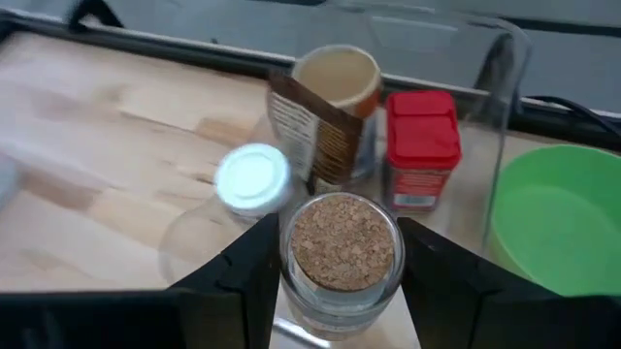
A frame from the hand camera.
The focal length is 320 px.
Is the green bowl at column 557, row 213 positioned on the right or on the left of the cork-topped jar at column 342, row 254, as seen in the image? right
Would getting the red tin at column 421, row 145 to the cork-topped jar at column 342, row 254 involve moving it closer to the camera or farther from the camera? closer
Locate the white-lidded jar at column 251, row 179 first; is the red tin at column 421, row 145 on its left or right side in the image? right
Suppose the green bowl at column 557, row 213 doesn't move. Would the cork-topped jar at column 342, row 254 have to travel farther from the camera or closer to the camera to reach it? farther
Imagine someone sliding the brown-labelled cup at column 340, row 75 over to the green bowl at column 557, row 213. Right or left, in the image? right
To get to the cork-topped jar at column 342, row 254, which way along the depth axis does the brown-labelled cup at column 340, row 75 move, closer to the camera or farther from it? closer
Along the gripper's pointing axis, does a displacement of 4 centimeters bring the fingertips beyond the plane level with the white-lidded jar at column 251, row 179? nope
